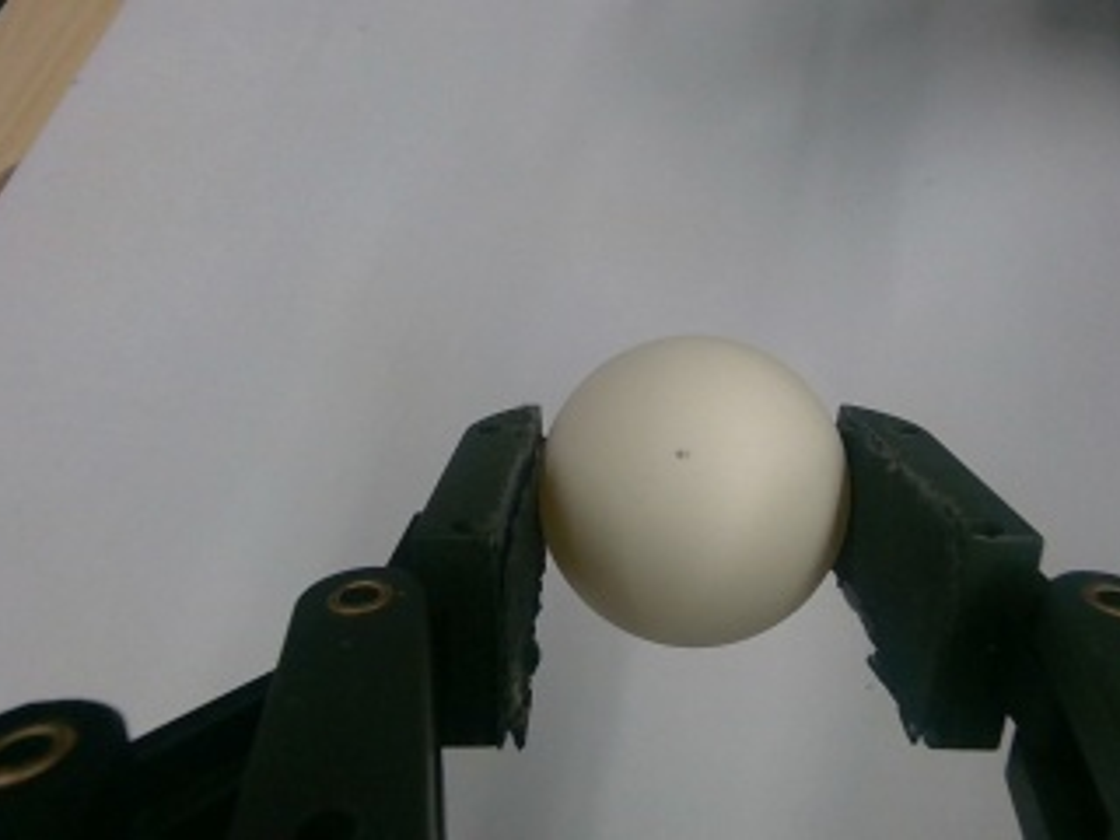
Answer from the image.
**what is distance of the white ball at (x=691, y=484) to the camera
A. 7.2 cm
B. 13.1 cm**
A

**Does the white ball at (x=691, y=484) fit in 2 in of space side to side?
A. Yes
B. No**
A

